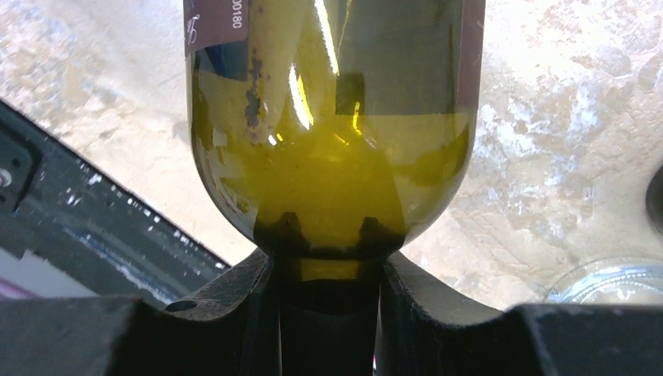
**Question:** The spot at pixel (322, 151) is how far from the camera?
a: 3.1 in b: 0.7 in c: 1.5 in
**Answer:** a

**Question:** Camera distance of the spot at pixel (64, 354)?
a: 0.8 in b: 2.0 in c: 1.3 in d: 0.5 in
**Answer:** c

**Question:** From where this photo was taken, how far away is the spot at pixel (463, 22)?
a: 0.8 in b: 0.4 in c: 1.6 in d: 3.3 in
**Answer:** d

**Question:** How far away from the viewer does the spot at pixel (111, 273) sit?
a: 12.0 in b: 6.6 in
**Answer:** a

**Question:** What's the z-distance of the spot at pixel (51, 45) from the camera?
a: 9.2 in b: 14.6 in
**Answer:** a

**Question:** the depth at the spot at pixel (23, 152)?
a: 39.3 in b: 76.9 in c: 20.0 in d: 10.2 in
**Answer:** d

